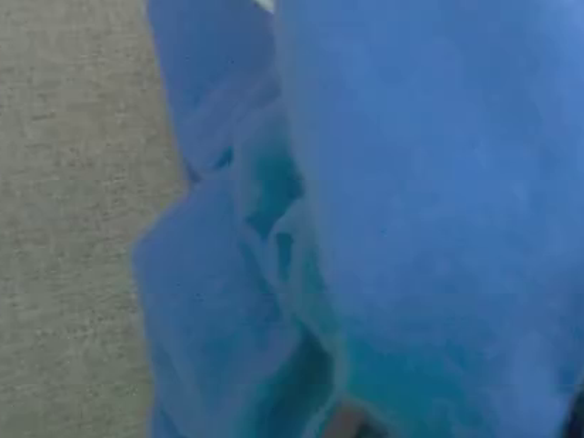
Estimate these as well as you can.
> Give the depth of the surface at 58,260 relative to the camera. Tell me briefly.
The surface at 58,260 appears at a camera distance of 6.3 in.
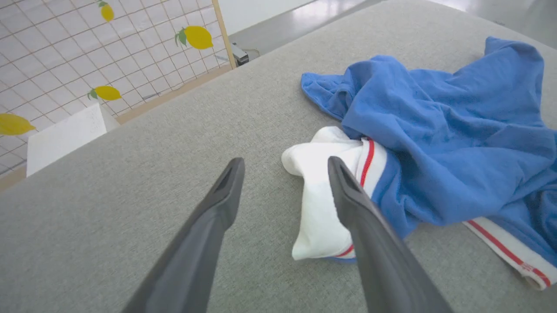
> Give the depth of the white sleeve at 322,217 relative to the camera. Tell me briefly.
The white sleeve at 322,217 appears at a camera distance of 5.2 in.
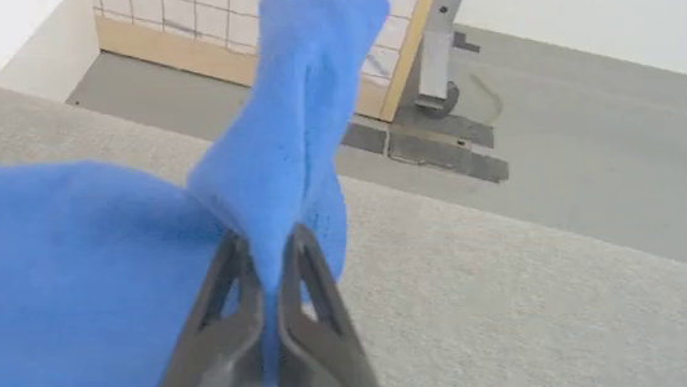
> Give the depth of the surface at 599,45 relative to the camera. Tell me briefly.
The surface at 599,45 appears at a camera distance of 40.0 in.
